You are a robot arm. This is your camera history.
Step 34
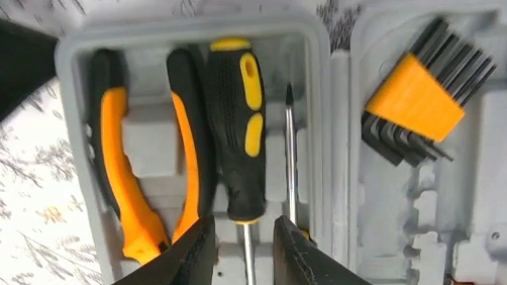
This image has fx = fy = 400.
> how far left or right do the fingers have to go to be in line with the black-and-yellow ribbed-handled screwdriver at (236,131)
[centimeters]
Left: 0.3 cm
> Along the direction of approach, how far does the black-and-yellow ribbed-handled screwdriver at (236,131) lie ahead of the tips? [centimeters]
4.2 cm
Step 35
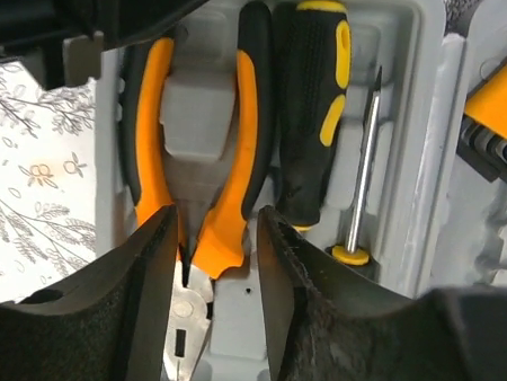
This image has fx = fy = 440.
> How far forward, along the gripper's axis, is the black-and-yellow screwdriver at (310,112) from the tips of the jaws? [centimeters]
3.2 cm
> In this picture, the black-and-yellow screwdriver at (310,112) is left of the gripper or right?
Right
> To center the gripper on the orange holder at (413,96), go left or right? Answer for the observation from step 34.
Right
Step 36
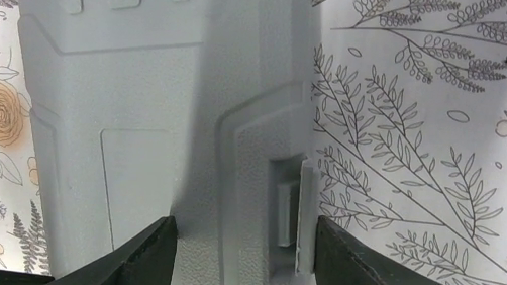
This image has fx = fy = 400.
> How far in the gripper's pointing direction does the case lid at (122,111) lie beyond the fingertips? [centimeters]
3.0 cm
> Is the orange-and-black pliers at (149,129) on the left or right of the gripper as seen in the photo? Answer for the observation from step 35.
Left
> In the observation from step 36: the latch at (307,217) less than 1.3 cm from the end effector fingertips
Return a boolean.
False
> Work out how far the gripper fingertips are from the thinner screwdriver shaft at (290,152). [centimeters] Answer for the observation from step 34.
4.8 cm
